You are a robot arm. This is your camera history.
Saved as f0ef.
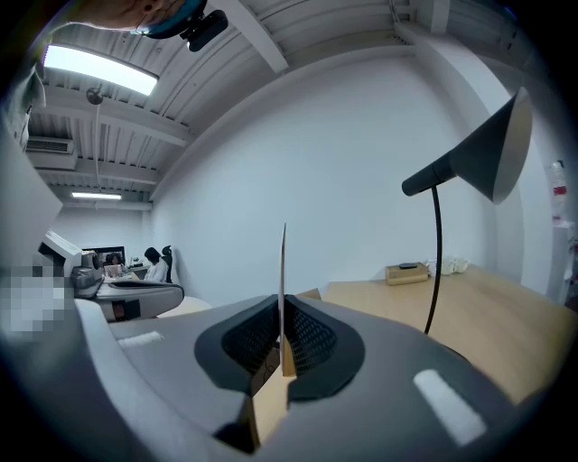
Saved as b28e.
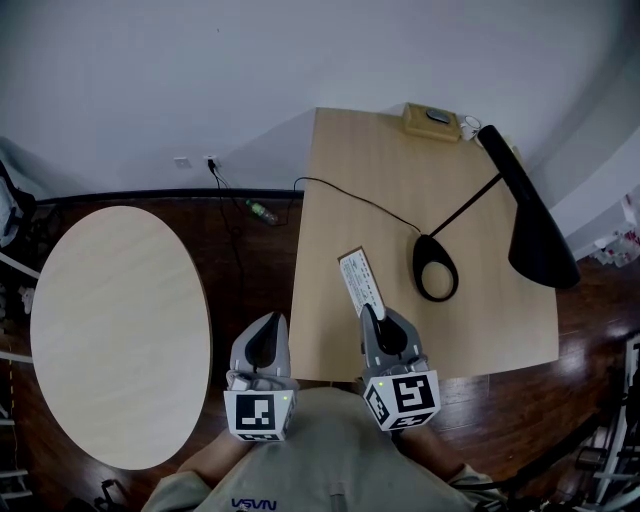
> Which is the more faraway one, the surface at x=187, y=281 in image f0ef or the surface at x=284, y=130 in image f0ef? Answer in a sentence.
Comparing how far the surface at x=187, y=281 in image f0ef and the surface at x=284, y=130 in image f0ef are from the camera, the farther is the surface at x=187, y=281 in image f0ef.
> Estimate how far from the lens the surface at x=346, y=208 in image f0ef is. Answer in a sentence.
The camera sees the surface at x=346, y=208 in image f0ef at a depth of 81 cm.
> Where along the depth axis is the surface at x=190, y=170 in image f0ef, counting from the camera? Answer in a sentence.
The surface at x=190, y=170 in image f0ef lies at roughly 167 cm from the camera.
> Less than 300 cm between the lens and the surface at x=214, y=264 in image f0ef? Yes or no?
yes
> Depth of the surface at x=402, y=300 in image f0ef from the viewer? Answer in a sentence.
The z-distance from the camera to the surface at x=402, y=300 in image f0ef is 45 cm.
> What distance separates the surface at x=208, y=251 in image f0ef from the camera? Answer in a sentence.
In camera coordinates, the surface at x=208, y=251 in image f0ef has a depth of 148 cm.
